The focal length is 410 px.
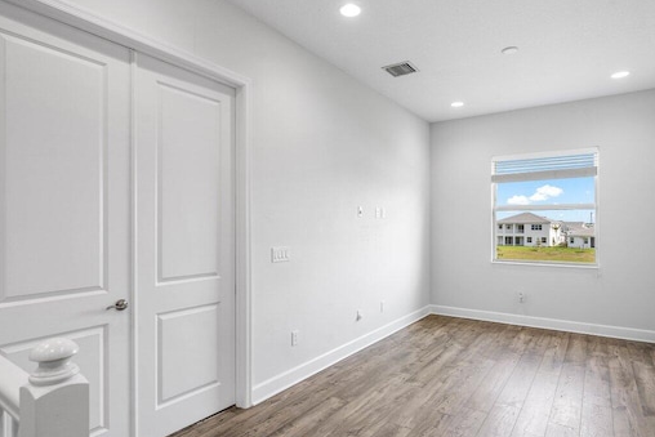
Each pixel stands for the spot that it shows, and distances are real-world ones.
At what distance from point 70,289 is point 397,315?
3761 millimetres

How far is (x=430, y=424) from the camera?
8.65 ft

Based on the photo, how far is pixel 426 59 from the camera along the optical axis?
148 inches

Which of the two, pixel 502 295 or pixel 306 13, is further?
pixel 502 295

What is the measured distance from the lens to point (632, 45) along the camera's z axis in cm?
336

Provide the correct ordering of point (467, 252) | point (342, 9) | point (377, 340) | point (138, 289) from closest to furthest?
point (138, 289)
point (342, 9)
point (377, 340)
point (467, 252)

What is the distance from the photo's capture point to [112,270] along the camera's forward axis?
7.44 feet

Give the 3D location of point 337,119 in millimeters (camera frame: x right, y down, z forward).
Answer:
(102, -963, 3976)

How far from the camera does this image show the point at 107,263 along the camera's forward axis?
224 cm

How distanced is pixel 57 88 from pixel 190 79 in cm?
81

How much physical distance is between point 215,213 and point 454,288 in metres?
4.00

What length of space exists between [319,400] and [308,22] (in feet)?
9.44

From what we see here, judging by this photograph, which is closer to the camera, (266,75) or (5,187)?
(5,187)

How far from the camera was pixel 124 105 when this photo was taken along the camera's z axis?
2.33 meters

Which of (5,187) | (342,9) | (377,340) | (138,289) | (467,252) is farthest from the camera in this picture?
(467,252)

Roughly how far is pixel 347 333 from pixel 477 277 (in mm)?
2396

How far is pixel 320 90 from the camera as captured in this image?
148 inches

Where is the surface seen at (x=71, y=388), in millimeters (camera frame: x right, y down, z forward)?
(-494, 331, 805)

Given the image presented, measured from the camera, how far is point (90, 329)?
2176mm

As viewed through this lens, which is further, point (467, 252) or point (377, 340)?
point (467, 252)

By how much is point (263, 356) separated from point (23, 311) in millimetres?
1581

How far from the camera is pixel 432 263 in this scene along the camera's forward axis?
19.4ft

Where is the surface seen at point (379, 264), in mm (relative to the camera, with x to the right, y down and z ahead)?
(612, 540, 4657)
